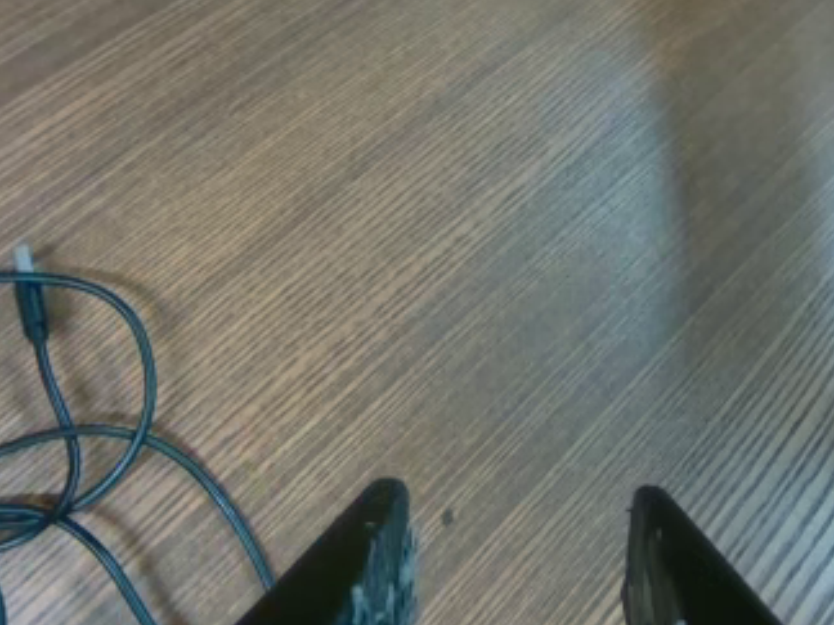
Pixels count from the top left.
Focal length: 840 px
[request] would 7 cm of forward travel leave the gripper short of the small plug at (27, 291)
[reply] yep
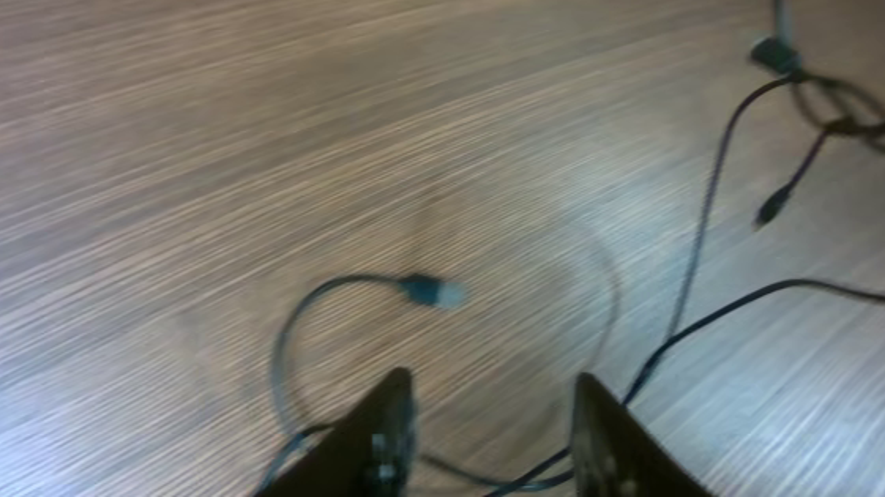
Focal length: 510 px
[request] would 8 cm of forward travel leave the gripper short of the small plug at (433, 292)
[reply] yep
